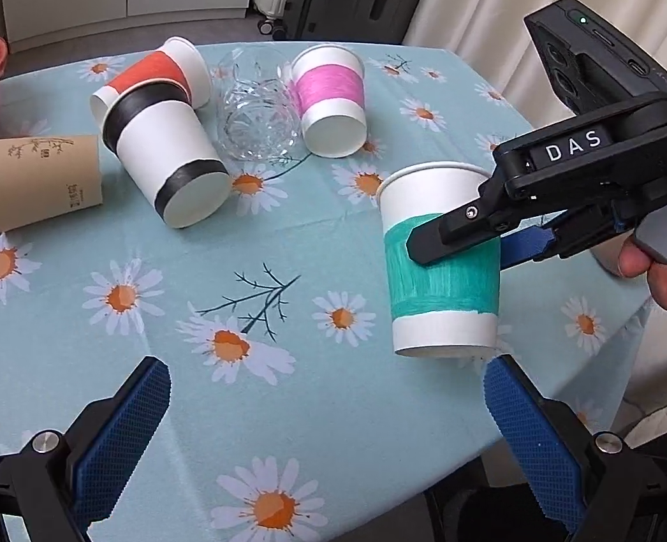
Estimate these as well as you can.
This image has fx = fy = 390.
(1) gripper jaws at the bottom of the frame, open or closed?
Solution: Open, nothing between them.
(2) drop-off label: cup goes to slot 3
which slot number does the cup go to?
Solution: The cup goes to slot 3.
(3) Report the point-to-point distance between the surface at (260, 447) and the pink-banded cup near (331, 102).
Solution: A straight line from the surface at (260, 447) to the pink-banded cup near (331, 102) would be 0.257 metres long.
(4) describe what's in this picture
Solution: A handheld gripper marked DAS holds a white cup with a teal band over a flower-print tablecloth, with several other cups and a clear glass item on the table and another pair of jaws at the bottom of the view.
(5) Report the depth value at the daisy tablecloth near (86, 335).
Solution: The distance between the lens and the daisy tablecloth near (86, 335) is 0.203 metres.
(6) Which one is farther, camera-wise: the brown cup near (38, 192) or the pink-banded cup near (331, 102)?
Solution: Looking at the brown cup near (38, 192) and the pink-banded cup near (331, 102), the one further back is the pink-banded cup.
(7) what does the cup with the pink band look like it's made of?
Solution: It looks like it's made of paper.
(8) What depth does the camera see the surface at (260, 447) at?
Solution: In camera coordinates, the surface at (260, 447) has a depth of 0.199 metres.
